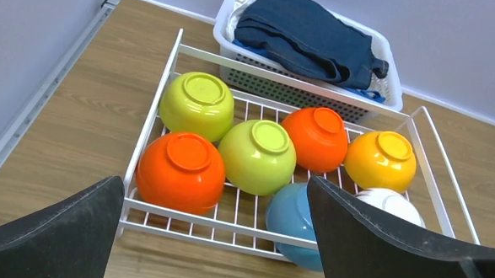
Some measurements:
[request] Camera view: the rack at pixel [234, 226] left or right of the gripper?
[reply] Right
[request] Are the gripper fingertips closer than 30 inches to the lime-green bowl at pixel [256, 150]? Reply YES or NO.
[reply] YES
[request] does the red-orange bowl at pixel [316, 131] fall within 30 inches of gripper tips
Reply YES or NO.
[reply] YES
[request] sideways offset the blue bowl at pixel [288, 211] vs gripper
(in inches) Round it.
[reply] Right by 3 inches
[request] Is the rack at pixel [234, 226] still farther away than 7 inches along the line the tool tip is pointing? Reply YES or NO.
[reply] NO
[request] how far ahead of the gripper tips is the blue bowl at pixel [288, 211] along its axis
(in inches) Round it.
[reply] Roughly 4 inches
